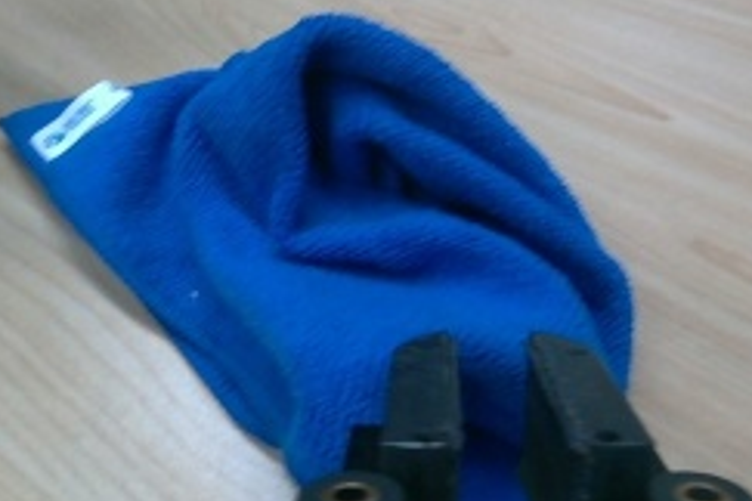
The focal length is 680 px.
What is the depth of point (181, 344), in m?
0.20
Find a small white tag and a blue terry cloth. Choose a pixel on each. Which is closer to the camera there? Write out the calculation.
Small white tag: at (103, 100), depth ≈ 22.1 cm
Blue terry cloth: at (326, 211), depth ≈ 17.8 cm
Compare the depths: 17.8 < 22.1
Answer: blue terry cloth
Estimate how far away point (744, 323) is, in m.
0.20
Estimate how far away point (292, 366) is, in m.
0.14
